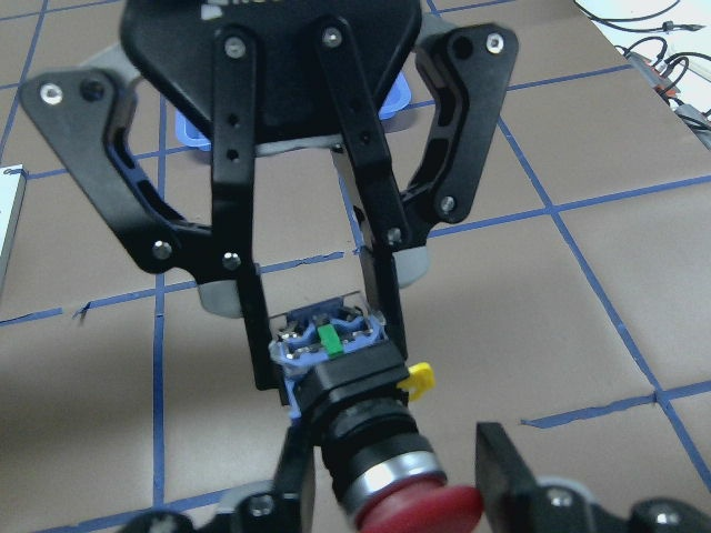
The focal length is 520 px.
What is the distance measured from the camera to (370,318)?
0.188 metres

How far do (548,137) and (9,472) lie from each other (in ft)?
2.378

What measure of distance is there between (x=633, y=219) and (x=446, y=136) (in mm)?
516

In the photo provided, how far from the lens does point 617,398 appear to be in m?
0.486

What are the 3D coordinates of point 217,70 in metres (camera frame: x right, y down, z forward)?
(-0.044, -0.062, 0.162)

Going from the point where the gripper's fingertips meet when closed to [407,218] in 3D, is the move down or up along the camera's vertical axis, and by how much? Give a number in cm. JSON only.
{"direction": "up", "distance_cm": 7.6}

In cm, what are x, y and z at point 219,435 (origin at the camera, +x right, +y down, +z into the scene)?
(-12.9, 15.8, 48.5)

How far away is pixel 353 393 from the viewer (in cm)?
16.0

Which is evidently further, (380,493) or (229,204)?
(229,204)

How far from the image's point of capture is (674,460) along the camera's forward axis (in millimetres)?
450

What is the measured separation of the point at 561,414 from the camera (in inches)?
18.88

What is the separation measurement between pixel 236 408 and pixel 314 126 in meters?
0.386

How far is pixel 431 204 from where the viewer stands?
0.186 meters

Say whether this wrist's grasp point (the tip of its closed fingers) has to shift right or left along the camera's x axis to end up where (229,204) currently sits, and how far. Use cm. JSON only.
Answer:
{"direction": "left", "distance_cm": 5.5}

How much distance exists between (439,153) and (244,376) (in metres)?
0.388

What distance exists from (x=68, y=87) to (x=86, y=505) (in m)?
0.428

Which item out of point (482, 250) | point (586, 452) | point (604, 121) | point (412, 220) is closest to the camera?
point (412, 220)

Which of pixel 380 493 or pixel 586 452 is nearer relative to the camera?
pixel 380 493

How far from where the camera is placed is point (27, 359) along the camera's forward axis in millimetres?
543

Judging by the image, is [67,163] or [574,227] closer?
[67,163]

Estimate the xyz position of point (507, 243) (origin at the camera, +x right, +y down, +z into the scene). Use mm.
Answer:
(175, -28, 601)

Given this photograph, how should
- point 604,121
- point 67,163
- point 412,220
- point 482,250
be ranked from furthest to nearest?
1. point 604,121
2. point 482,250
3. point 412,220
4. point 67,163

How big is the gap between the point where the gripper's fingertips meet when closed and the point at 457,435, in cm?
33.7

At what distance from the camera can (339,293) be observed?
1.878ft

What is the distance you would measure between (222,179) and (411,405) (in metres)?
0.374

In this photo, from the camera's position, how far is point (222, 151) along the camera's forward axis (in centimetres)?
16.8

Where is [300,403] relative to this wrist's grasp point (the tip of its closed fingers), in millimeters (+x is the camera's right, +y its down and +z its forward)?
(-30, -14, 5)
